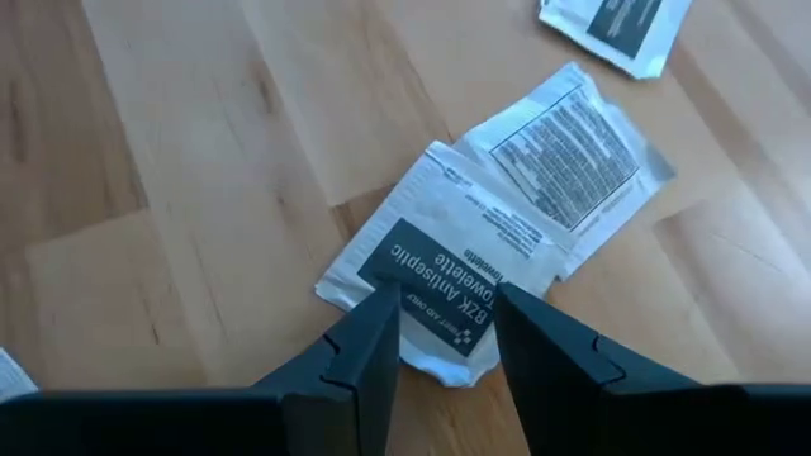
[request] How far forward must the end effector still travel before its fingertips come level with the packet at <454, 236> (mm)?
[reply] 12 mm.
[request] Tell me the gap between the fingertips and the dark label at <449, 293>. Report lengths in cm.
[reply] 0.2 cm.
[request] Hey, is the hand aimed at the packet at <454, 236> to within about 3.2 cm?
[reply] Yes.
